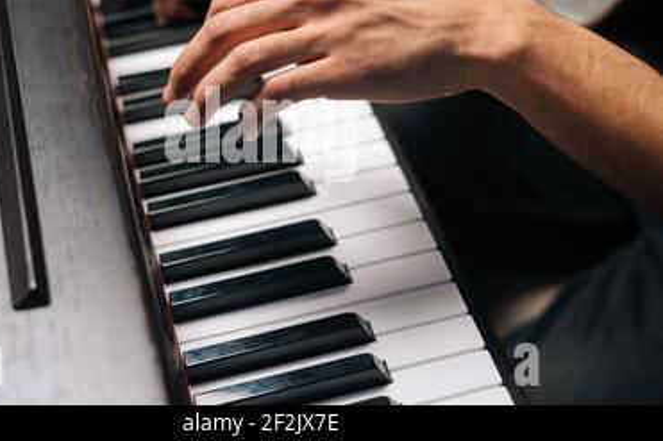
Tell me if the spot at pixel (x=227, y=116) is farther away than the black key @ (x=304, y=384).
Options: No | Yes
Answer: Yes
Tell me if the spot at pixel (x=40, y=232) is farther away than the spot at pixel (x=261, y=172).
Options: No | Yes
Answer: No
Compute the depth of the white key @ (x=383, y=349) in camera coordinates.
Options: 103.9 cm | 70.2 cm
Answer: 70.2 cm
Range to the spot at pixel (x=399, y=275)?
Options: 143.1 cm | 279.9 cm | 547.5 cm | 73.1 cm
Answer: 73.1 cm
